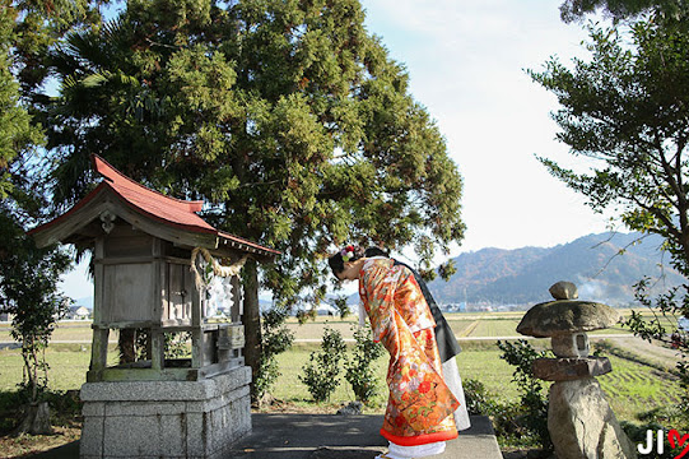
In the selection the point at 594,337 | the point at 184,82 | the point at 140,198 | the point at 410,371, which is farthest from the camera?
the point at 594,337

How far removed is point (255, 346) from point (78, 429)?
330 centimetres

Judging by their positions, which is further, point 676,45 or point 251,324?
point 251,324

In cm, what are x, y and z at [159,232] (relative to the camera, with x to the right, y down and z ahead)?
(-179, 3, 522)

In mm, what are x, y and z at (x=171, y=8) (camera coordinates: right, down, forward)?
(-3228, -4128, 9943)

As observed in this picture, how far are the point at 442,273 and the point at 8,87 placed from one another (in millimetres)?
8675

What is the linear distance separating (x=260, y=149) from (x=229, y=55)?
2.40 m

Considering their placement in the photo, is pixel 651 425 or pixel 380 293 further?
pixel 651 425

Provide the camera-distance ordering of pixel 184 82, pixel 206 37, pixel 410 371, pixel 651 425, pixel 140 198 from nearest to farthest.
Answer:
pixel 410 371 → pixel 140 198 → pixel 651 425 → pixel 184 82 → pixel 206 37

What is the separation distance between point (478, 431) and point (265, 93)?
7022 millimetres

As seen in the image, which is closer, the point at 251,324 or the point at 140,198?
the point at 140,198

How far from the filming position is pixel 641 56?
6602 mm

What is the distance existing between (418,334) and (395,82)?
8.24m

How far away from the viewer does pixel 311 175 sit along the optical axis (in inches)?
370

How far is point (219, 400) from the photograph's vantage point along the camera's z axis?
5.56 m

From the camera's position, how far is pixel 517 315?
6784cm

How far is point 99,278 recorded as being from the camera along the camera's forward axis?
551 cm

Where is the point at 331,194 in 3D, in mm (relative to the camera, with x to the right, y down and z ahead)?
(-248, -697, 10506)

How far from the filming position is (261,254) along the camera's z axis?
21.3 ft

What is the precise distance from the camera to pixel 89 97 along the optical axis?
9648 mm

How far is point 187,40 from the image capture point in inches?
406

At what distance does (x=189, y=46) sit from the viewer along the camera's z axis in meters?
10.1

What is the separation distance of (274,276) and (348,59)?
4617mm
